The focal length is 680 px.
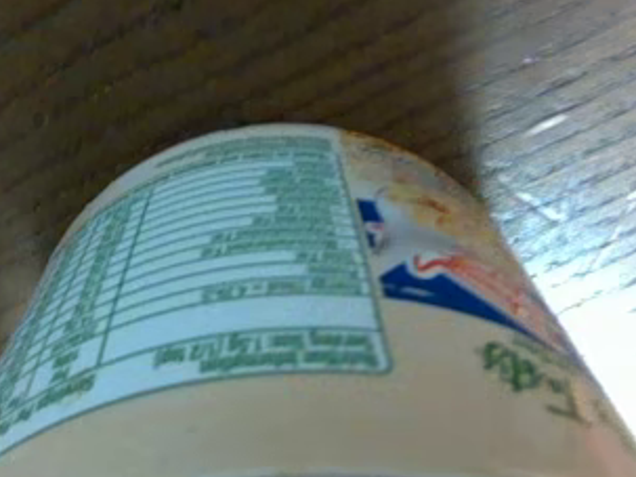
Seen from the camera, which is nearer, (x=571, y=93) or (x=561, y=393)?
(x=561, y=393)

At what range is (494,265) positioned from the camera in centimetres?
7.5

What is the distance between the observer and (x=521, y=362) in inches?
2.41

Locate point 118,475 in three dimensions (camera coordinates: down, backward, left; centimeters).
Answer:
(1.7, -4.8, 1.4)

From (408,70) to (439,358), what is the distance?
0.043 metres

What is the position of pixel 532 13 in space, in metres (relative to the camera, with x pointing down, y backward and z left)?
(-0.028, -0.085, -0.026)

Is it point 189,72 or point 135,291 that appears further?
point 189,72

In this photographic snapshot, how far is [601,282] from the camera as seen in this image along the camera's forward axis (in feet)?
0.345

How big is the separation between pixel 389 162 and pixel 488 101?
0.054 feet

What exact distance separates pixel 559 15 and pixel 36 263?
78 millimetres

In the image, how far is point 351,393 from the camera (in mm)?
52

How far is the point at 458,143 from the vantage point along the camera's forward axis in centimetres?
9.2

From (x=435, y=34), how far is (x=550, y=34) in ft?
0.047

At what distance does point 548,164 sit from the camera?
0.312 feet

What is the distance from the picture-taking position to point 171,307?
0.200 ft

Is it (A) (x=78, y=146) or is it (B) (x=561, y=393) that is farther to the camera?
(A) (x=78, y=146)

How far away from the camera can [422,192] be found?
81 mm

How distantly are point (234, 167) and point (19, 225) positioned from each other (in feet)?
0.117

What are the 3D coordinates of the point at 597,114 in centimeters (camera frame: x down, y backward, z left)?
(-1.6, -9.2, -3.7)

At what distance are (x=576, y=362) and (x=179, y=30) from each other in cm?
5.9

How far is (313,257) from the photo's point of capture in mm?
65
